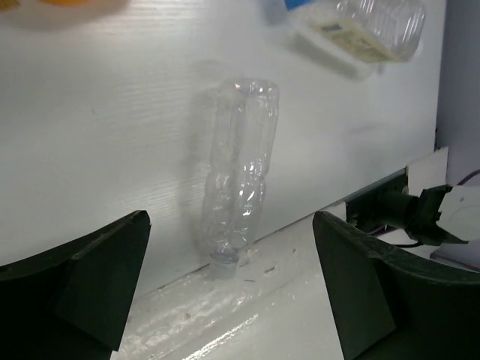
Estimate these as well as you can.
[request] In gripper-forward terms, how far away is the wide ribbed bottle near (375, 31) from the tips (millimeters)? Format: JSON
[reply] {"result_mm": 277}
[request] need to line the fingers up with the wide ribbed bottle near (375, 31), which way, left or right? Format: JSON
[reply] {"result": "right"}
